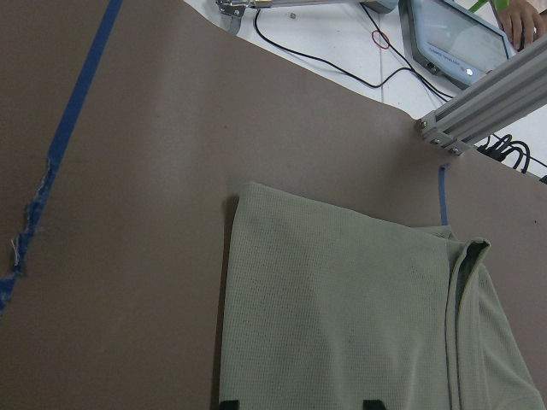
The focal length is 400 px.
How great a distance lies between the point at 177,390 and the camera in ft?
0.882

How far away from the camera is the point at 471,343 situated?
16.02 inches

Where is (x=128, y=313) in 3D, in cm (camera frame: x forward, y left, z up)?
(27.2, 9.9, -7.4)

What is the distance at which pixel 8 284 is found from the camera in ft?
0.807

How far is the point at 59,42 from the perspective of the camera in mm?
319

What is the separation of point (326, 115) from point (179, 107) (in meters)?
0.165

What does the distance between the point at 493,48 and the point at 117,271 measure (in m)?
0.934

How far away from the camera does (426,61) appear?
0.752 meters

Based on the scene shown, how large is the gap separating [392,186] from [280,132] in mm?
144

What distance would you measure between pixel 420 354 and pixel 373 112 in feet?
0.888

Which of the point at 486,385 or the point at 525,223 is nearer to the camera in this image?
the point at 486,385

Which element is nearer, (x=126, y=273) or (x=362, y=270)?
(x=126, y=273)

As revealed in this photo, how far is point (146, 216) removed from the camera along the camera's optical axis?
0.989ft

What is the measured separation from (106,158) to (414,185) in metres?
0.332

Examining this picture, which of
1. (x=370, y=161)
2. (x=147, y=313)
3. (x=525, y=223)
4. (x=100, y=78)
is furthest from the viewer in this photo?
(x=525, y=223)

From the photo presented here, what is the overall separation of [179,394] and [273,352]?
0.248ft

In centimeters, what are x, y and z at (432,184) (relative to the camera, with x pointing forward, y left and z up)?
(47.6, -19.1, 2.6)

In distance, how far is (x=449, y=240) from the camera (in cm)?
44.8

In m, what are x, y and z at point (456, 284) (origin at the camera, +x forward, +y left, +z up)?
(0.429, -0.198, -0.084)

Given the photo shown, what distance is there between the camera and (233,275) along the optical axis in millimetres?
316

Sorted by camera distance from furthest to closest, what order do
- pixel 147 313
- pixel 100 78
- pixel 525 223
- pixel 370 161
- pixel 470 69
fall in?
pixel 470 69, pixel 525 223, pixel 370 161, pixel 100 78, pixel 147 313

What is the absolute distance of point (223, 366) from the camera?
0.287 m

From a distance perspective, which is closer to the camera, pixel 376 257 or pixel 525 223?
pixel 376 257
